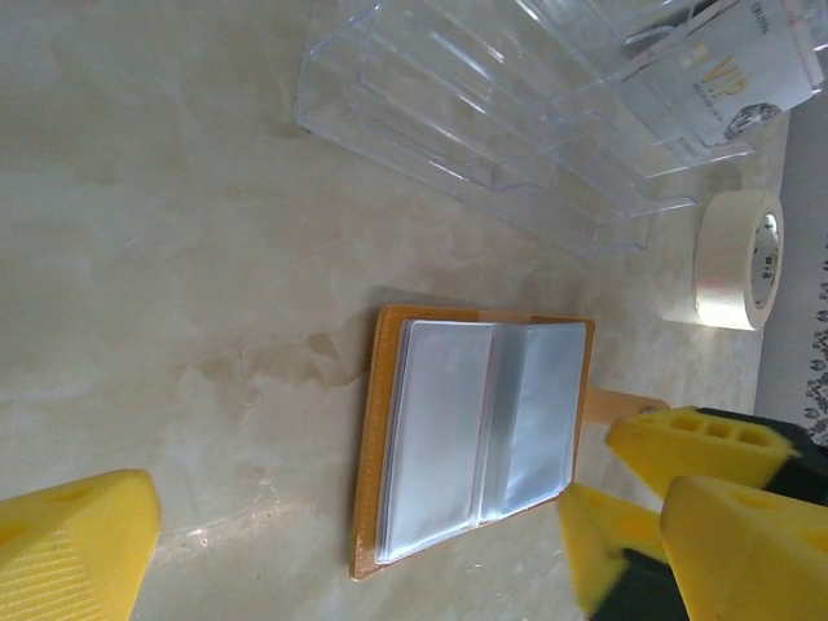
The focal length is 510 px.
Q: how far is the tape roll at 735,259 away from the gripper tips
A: 395 mm
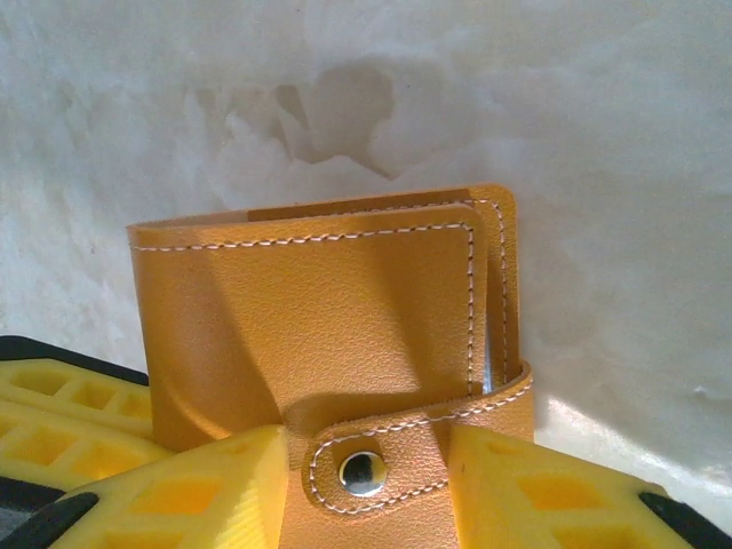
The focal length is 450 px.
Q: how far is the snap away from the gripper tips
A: 5 mm
